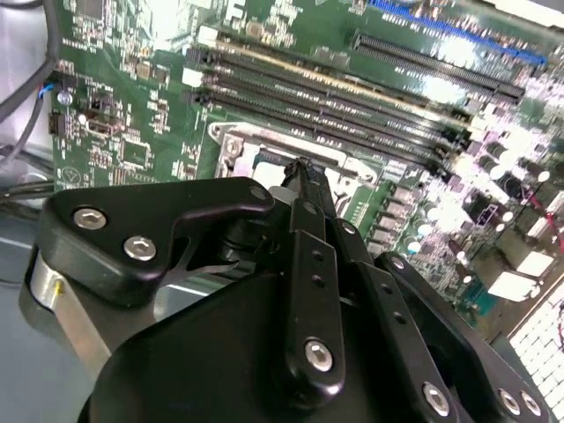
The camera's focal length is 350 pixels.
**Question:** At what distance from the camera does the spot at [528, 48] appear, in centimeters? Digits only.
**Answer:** 16.9

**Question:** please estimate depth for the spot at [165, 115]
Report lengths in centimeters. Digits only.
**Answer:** 20.2

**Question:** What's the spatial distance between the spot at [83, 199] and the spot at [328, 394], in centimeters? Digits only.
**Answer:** 6.5

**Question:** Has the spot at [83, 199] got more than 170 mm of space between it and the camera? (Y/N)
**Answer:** N

